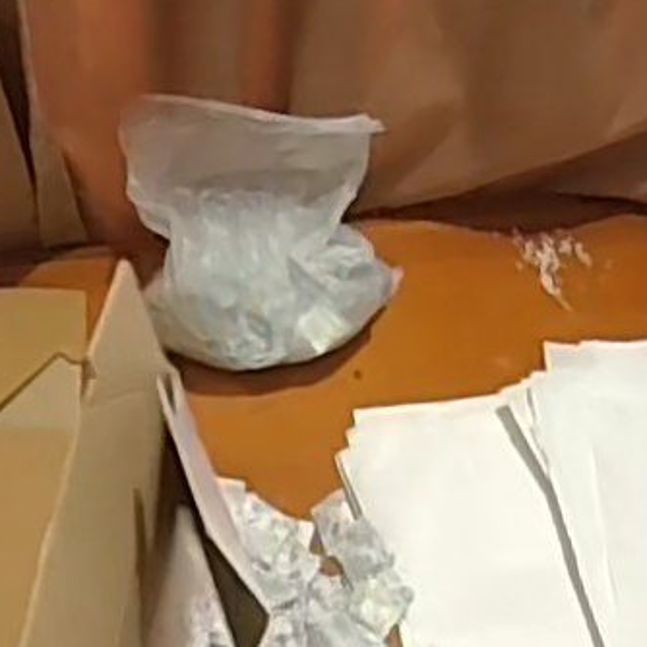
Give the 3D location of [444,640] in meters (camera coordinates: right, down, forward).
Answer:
(0.079, 0.208, 0.818)

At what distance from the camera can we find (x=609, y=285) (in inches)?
40.25

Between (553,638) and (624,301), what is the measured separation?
310mm

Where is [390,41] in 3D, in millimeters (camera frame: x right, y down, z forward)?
(50, -212, 888)

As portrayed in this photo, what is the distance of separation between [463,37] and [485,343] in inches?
9.63

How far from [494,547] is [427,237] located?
29.7cm

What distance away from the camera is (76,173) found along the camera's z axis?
3.054ft

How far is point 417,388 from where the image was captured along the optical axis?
940 millimetres

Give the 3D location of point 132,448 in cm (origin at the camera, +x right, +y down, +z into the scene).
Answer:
(-8.7, 5.7, 54.9)

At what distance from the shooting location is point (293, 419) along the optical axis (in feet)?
3.006

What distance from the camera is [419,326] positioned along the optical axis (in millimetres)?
981

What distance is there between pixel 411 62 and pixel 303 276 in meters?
0.183

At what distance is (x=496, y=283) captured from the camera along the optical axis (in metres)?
1.010

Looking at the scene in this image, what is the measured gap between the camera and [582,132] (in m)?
0.955

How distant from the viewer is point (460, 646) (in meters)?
0.815

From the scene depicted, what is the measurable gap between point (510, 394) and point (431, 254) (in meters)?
0.175

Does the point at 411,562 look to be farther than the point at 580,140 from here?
No

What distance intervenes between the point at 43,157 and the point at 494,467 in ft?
1.330

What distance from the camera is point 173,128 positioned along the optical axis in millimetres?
883
